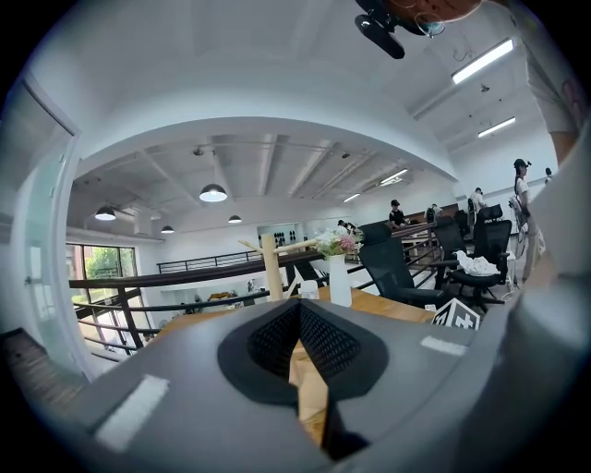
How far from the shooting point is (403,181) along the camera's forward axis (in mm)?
4549

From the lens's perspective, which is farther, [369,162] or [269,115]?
[369,162]

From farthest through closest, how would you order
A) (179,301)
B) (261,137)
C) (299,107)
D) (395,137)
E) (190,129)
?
(179,301), (261,137), (395,137), (299,107), (190,129)

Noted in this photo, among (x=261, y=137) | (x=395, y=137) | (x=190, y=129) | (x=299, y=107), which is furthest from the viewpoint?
(x=261, y=137)

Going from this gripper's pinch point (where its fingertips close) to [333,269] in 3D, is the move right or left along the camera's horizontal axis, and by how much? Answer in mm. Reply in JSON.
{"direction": "right", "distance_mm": 145}

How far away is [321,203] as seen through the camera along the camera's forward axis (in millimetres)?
7176

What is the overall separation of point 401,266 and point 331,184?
5114mm

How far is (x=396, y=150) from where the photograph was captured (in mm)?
1558

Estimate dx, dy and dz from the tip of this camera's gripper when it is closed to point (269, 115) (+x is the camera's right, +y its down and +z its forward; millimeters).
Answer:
(-242, -1028, 847)

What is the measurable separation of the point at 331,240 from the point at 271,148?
11.369 ft

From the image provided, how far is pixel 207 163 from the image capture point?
3171mm

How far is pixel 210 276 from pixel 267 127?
1285 mm

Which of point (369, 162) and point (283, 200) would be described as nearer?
point (369, 162)

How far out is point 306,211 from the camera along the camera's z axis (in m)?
6.959

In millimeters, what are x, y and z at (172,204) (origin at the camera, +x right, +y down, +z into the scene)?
(-5080, -1126, 4505)

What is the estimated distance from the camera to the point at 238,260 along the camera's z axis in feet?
19.679

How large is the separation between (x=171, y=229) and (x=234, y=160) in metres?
3.730

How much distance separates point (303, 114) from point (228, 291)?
778.0 cm

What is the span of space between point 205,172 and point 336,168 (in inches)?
170.09

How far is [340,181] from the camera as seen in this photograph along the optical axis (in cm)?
551.9

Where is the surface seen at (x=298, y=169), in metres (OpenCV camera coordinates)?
(0.057, -2.235, 4.711)

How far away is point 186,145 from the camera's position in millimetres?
2141

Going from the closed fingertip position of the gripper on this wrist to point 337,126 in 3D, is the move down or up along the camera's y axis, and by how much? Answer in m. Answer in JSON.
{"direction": "up", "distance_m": 1.116}

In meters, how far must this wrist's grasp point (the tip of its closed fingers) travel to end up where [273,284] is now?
0.115

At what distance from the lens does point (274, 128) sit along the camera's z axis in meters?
1.096

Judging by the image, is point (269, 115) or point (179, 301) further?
point (179, 301)

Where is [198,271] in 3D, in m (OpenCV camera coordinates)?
(-0.634, 0.250, 0.768)
